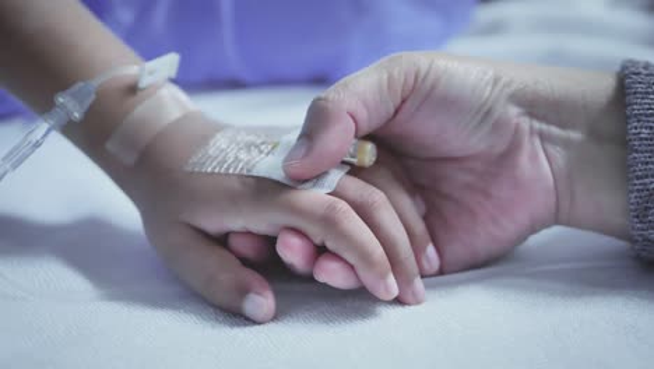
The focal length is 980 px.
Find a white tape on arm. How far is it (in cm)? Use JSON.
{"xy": [147, 122], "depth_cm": 41.7}
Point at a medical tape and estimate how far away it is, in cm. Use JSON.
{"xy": [257, 157], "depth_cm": 39.2}
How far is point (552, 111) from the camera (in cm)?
41.7
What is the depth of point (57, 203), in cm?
43.0
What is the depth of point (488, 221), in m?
0.408
